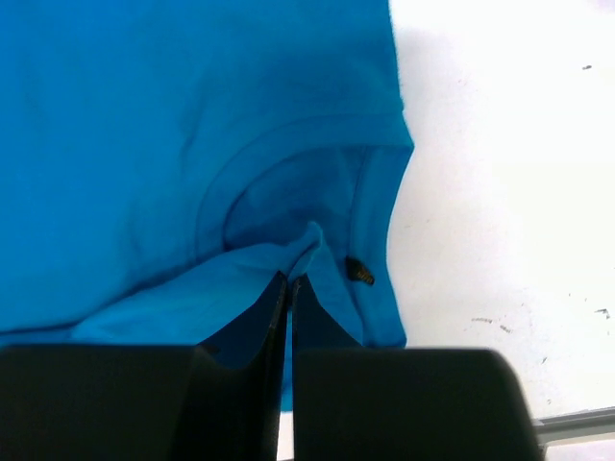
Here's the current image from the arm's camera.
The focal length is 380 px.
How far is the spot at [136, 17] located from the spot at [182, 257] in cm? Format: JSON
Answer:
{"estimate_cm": 11.5}
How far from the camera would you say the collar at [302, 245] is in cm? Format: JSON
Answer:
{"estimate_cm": 18.9}
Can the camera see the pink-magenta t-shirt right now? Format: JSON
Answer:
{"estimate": false}
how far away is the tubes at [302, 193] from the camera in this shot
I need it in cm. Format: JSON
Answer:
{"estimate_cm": null}
